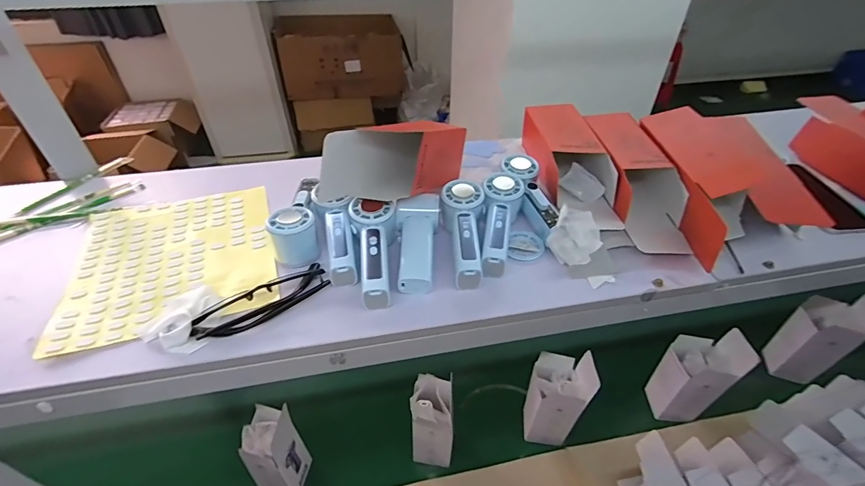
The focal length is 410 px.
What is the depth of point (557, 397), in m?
0.718
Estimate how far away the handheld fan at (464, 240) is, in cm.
53.6
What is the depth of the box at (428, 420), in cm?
74.8
